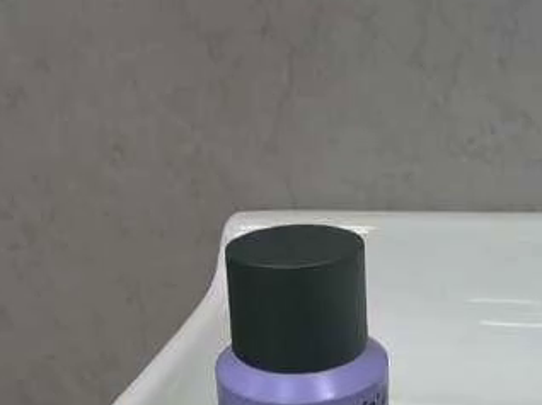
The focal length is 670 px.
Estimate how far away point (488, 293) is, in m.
0.313
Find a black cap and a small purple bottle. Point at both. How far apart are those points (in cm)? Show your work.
Black cap: pixel (297, 295), depth ≈ 14.6 cm
Small purple bottle: pixel (300, 373), depth ≈ 15.2 cm
Difference in the image plane ≈ 1.8 cm
Depth difference = 15.2 - 14.6 = 0.6 cm
Distance = sqrt(difference in the image plane^2 + depth difference^2) = sqrt(1.8^2 + 0.6^2) = 1.9 cm
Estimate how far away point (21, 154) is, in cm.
39.4
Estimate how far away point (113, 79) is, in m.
0.362
